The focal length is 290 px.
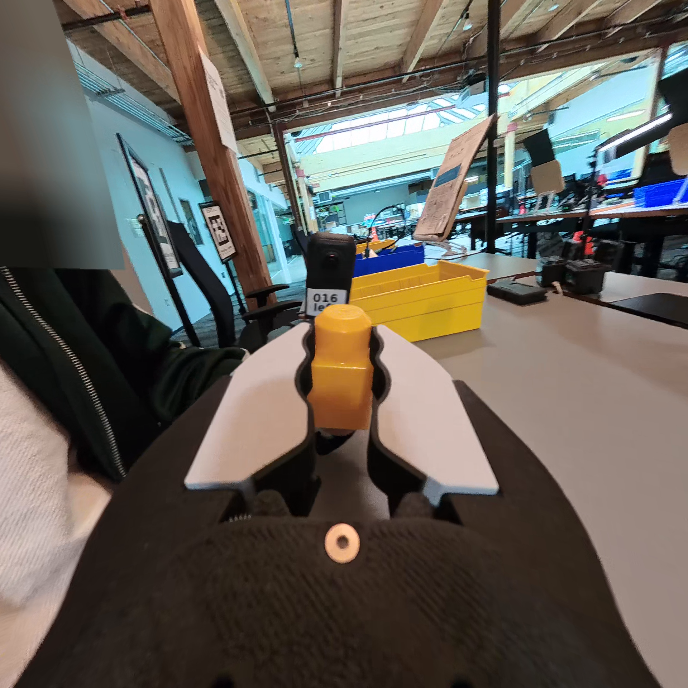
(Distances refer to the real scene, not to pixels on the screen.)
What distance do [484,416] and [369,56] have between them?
256.21 inches

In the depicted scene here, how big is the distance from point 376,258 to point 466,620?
35.82 inches

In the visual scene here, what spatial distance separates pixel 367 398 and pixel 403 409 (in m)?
0.052

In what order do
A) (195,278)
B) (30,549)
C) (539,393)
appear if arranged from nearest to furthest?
(30,549) < (539,393) < (195,278)

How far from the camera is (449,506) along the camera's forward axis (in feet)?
0.205

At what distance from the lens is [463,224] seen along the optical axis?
195.94 inches

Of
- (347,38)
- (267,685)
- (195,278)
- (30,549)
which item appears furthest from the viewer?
(347,38)

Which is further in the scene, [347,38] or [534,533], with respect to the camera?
[347,38]

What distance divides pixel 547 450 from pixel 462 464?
0.247 metres

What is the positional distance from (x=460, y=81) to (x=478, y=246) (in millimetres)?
3123

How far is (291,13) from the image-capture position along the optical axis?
11.408ft

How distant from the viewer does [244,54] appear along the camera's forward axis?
3.565m

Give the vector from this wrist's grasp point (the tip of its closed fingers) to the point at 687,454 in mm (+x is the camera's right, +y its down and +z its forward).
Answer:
(268, 94, 79)

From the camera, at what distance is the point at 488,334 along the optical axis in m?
0.492

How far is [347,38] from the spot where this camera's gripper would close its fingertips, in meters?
5.894

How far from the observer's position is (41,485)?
216 millimetres

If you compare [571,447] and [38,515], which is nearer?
[38,515]

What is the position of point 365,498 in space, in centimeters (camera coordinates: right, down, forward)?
(1.8, 13.1, 24.4)

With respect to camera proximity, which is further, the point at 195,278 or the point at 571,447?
the point at 195,278

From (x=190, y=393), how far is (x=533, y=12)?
6.994 metres

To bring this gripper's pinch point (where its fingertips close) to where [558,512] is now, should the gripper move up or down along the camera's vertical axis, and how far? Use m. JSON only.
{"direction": "down", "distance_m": 0.042}

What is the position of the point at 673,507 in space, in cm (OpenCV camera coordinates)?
(22.1, 10.9, 19.3)

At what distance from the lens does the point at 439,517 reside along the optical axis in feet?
0.216

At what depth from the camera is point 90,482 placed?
252 millimetres

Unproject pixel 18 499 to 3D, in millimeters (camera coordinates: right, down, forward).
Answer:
(-228, 109, 203)

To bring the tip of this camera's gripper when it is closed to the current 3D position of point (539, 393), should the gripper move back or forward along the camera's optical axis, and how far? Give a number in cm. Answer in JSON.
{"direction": "forward", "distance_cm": 18.0}

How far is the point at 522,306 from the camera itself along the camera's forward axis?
581 mm
